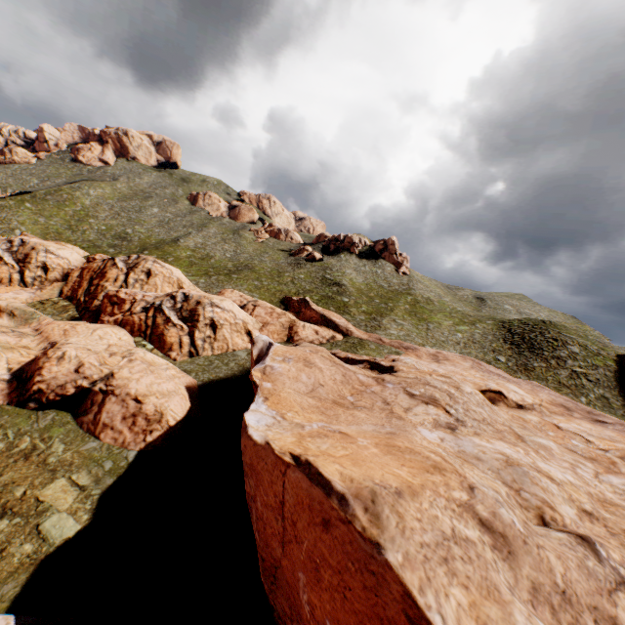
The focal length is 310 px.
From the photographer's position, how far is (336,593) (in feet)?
30.1

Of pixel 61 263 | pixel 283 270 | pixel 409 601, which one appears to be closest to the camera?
pixel 409 601

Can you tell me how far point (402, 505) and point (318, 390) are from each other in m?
13.0

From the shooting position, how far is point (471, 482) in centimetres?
1269

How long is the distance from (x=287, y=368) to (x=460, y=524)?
15.4m

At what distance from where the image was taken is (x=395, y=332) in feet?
157

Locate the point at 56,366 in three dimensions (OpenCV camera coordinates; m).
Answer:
(-20.93, 4.43, 25.52)

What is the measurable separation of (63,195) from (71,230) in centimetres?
1511

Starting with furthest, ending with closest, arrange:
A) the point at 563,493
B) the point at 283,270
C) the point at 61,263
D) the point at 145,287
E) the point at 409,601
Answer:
the point at 283,270
the point at 61,263
the point at 145,287
the point at 563,493
the point at 409,601

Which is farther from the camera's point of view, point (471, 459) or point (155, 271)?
point (155, 271)

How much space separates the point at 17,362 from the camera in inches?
1043

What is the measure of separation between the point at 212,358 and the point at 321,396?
60.9 feet

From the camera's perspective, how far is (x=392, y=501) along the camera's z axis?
33.0 feet

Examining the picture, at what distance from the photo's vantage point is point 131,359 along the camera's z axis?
2828cm

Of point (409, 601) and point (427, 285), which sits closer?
point (409, 601)

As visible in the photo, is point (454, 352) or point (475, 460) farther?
point (454, 352)

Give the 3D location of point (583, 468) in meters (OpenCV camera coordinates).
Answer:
(17.52, 10.07, 20.20)

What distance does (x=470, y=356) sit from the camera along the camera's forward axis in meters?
44.5

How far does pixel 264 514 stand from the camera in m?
12.8

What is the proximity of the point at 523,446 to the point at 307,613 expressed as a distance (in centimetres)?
1675

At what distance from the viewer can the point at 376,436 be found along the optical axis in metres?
15.8

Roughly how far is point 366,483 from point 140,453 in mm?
18701

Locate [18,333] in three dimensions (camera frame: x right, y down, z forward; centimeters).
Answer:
(-2962, 211, 3144)
